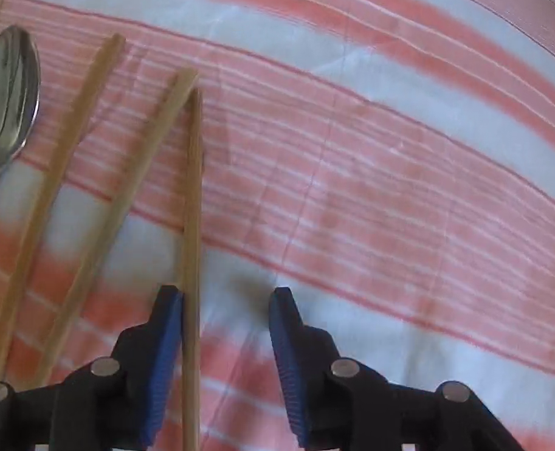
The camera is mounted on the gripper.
Question: So how far away from us is point 273,299 in this picture? Report lengths in metres.
Answer: 0.119 m

Question: Compute the depth of point 314,236 in camera coordinates. Report lengths in metres.
Answer: 0.134 m

Question: Camera-to-point 158,33 range? Report lengths in metres.
Answer: 0.147 m

